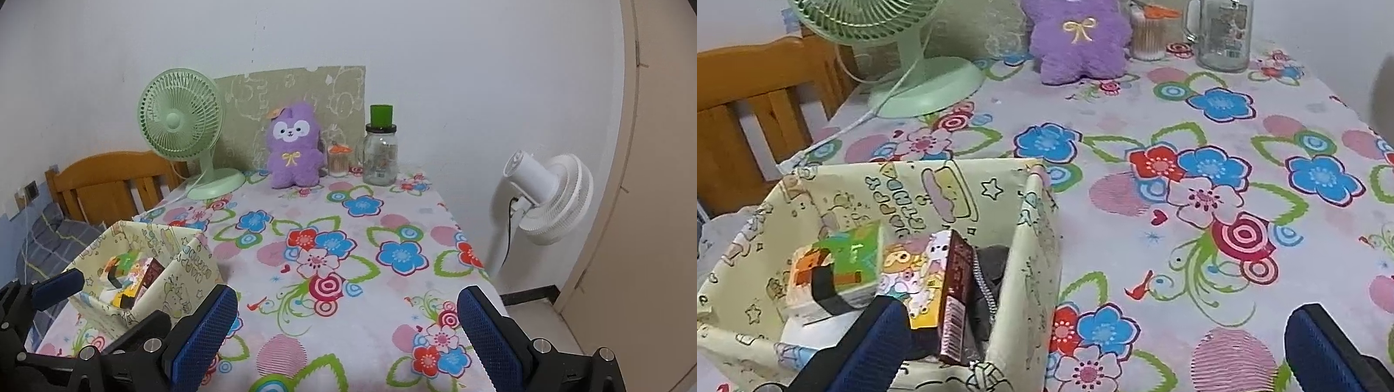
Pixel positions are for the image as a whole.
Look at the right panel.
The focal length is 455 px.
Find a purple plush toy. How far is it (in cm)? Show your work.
Location: (1076, 20)
Edge pixels: (1030, 19), (1119, 0)
Size in pixels = sqrt((1119 - 1030)^2 + (19 - 0)^2) = 91 px
Real size: about 12.7 cm
Depth = focal length * real size / size in pixels = 455 * 12.7 / 91 = 63.5 cm
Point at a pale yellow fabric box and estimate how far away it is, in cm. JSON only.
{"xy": [1009, 320], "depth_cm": 18.3}
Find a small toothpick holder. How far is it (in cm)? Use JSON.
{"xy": [1149, 31], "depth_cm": 64.0}
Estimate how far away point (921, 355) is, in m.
0.189
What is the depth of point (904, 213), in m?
0.297
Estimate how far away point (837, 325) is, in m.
0.231
